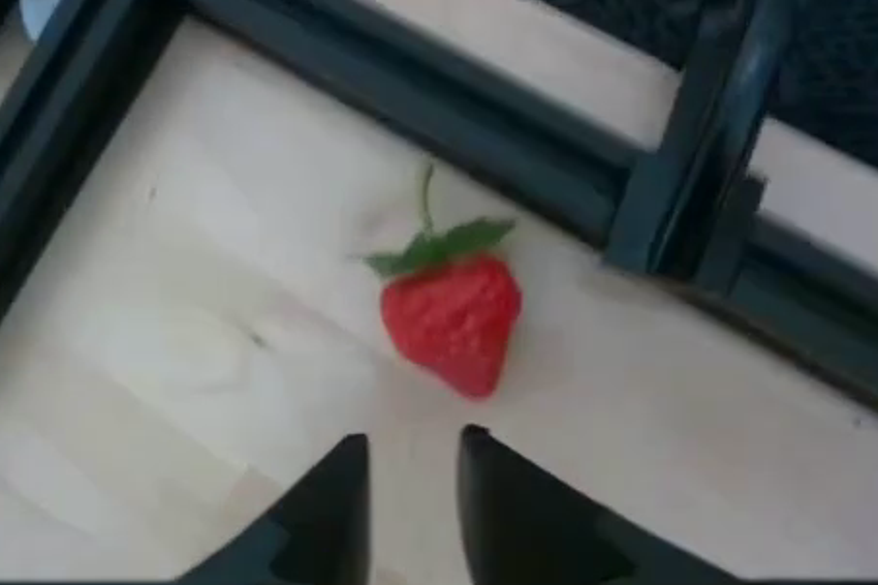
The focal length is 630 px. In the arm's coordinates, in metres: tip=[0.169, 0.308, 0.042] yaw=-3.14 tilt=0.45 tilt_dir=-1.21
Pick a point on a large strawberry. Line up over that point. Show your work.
Large strawberry: at (450, 303)
Going straight down, the gripper lands at: (425, 439)
Offset right in the image ≈ 0.007 m
Offset up in the image ≈ 0.031 m
Image right, in the arm's axes = (cos(yaw), sin(yaw)) = (cos(-3.14), sin(-3.14)) = (-1.000, -0.002)
Image up, in the arm's axes = (-sin(yaw), cos(yaw)) = (0.002, -1.000)
Move = offset right * image right + offset up * image up = 0.007 * (-1.000, -0.002) + 0.031 * (0.002, -1.000) = (-0.007, -0.031) m
Goal = tip + move = (0.169, 0.308) + (-0.007, -0.031) = (0.162, 0.277) m
Length of the move = sqrt((-0.007)^2 + (-0.031)^2) = 0.032 m
Lined up to begin with (within 0.02 m)? 0.032 >= 0.02, so no
